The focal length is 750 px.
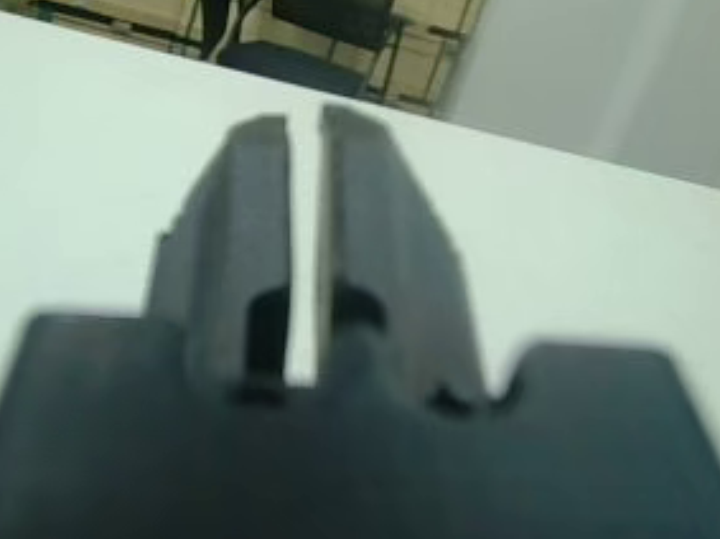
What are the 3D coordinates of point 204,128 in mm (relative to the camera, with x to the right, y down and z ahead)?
(-105, -96, 496)

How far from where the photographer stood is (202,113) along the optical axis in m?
0.520

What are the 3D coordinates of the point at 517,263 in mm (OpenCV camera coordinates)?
(90, -4, 442)

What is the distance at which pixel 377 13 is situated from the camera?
2285mm

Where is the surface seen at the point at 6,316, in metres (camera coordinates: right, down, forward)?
(-0.121, 0.016, 0.252)

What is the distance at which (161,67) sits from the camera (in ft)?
2.002

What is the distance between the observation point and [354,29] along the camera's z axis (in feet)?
7.569

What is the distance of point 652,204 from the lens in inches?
26.25

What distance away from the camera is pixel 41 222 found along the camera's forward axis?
315 mm

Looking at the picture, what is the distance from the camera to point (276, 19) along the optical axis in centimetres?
237.3

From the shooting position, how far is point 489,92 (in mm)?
2668

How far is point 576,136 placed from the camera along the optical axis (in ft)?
9.102
